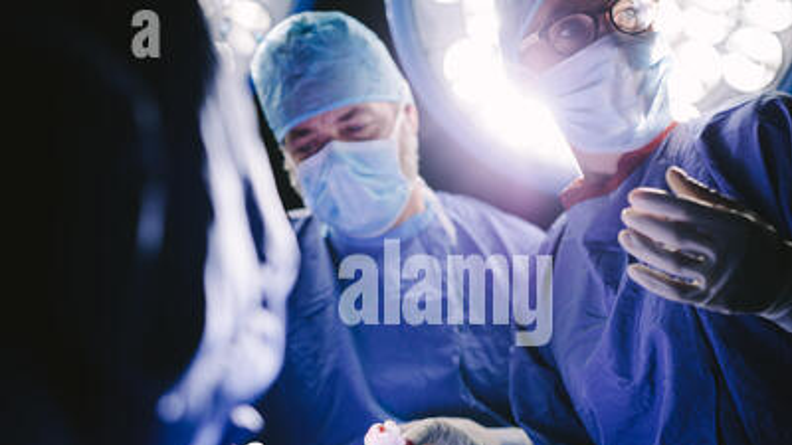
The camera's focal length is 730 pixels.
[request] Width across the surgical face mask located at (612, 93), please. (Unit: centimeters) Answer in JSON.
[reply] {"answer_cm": 15}
